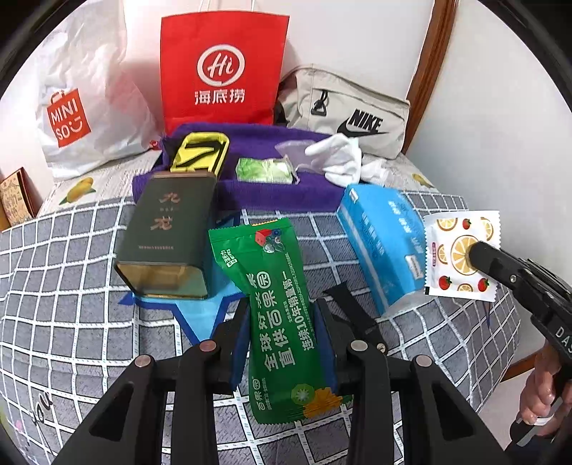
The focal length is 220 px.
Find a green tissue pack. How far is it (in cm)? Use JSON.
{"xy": [265, 172], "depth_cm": 28.1}
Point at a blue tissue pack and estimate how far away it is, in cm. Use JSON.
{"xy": [386, 243], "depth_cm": 20.5}
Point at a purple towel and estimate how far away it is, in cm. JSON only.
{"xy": [257, 195], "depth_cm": 26.2}
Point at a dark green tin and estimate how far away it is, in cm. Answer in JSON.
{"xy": [164, 233], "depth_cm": 15.9}
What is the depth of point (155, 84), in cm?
29.2
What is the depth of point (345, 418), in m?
0.14
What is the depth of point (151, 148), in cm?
34.4
